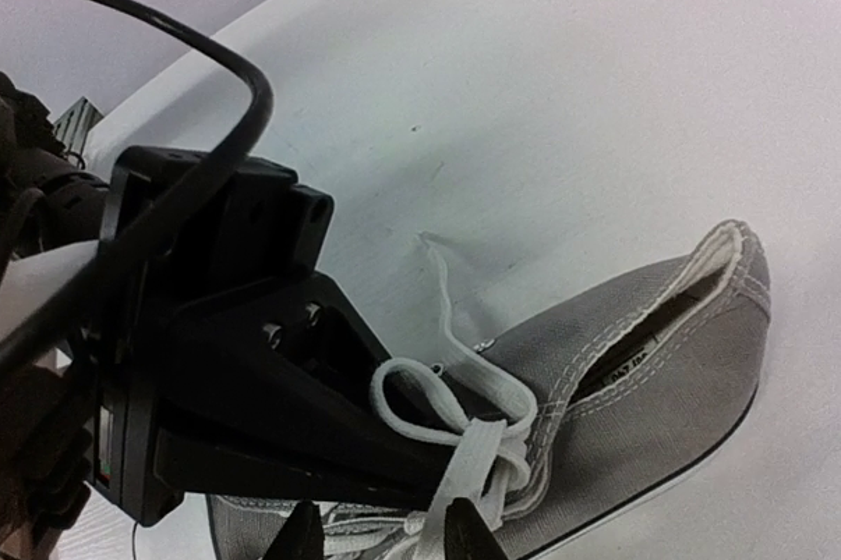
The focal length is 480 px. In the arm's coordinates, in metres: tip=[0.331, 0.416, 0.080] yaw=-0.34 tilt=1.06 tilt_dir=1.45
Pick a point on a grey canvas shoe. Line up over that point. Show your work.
Grey canvas shoe: pixel (640, 368)
Spot straight below the gripper: (407, 517)
Offset right in the picture ~ 0.062 m
Offset up in the picture ~ 0.037 m
Picture right, in the arm's axes = (cos(yaw), sin(yaw)) = (cos(-0.34), sin(-0.34)) = (0.943, -0.333)
Picture up, in the arm's axes = (-sin(yaw), cos(yaw)) = (0.333, 0.943)
Move = offset right * picture right + offset up * picture up = 0.062 * (0.943, -0.333) + 0.037 * (0.333, 0.943) = (0.071, 0.014) m
Target = tip + move = (0.331, 0.416) + (0.071, 0.014) = (0.402, 0.430) m
Distance to move = sqrt(0.071**2 + 0.014**2) = 0.072 m
Lined up before the move (within 0.02 m)? 0.072 >= 0.02, so no
